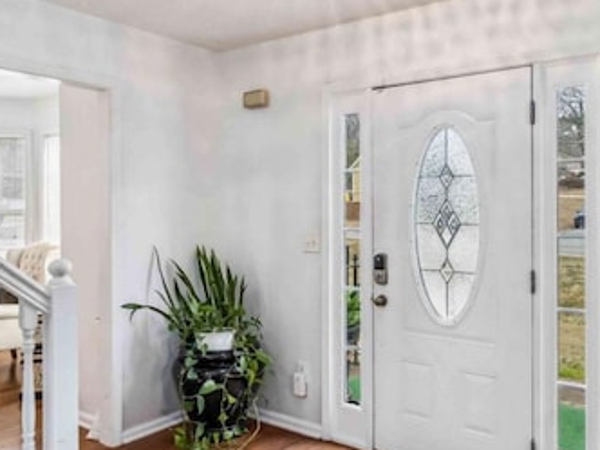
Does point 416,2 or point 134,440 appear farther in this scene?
point 134,440

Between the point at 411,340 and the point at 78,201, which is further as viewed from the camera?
the point at 78,201

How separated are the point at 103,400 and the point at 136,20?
2.18m

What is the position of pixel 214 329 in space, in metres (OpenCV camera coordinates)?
(-0.48, 0.61, 3.32)

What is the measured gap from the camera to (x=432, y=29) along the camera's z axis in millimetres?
2771

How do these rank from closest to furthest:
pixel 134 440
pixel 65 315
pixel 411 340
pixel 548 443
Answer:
pixel 65 315, pixel 548 443, pixel 411 340, pixel 134 440

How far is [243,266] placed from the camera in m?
3.69

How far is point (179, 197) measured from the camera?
12.2 ft

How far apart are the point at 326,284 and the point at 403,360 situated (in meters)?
0.64

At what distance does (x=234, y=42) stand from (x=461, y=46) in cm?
154

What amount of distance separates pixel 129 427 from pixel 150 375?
31 cm

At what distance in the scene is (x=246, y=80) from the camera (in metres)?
3.68

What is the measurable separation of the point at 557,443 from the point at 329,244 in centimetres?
157

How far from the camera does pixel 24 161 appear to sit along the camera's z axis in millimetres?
5857

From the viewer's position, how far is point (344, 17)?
3.05m

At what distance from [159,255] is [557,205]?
238cm

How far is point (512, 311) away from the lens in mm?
2497

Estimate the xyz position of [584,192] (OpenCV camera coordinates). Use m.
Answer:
(1.24, -0.14, 2.28)

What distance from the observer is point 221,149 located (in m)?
3.82

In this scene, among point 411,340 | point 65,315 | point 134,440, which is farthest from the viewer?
point 134,440

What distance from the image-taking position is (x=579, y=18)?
7.50 ft

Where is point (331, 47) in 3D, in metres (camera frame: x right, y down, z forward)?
(0.19, -1.01, 3.22)

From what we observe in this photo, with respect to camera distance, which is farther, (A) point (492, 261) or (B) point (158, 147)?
(B) point (158, 147)
